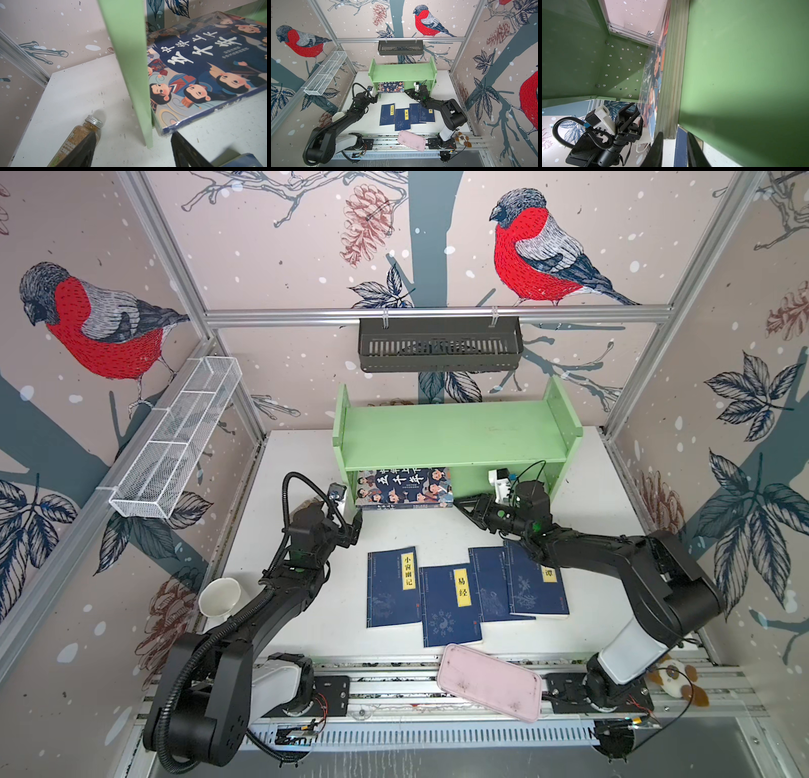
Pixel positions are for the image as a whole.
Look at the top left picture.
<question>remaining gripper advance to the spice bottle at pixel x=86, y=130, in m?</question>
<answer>Approx. 0.08 meters.</answer>
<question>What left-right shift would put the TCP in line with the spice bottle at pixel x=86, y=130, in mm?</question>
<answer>Close to 98 millimeters to the left.</answer>
